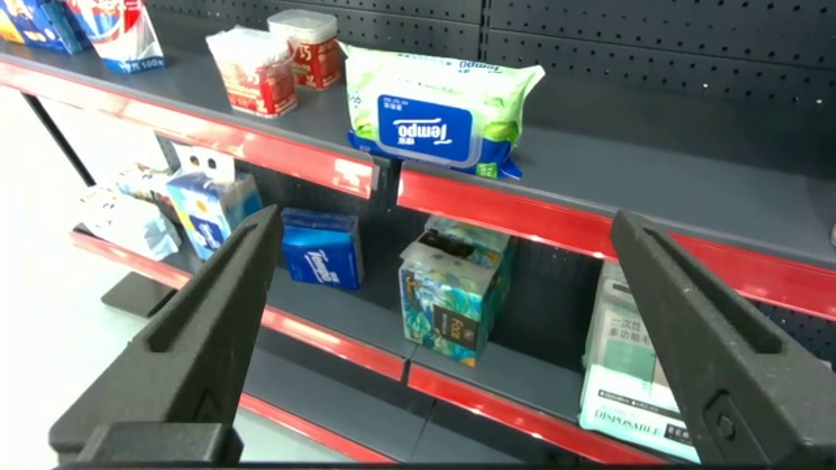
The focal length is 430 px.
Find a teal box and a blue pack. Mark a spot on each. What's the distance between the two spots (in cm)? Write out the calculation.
Teal box: pixel (450, 287), depth ≈ 58.7 cm
Blue pack: pixel (320, 248), depth ≈ 73.1 cm
Difference in the image plane ≈ 21.5 cm
Depth difference = 73.1 - 58.7 = 14.4 cm
Straight-line distance = sqrt(difference in the image plane^2 + depth difference^2) = sqrt(21.5^2 + 14.4^2) = 25.9 cm
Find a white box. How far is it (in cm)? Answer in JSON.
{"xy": [627, 372], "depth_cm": 62.3}
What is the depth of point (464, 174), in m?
0.427
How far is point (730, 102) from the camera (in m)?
0.538
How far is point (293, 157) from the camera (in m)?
0.479
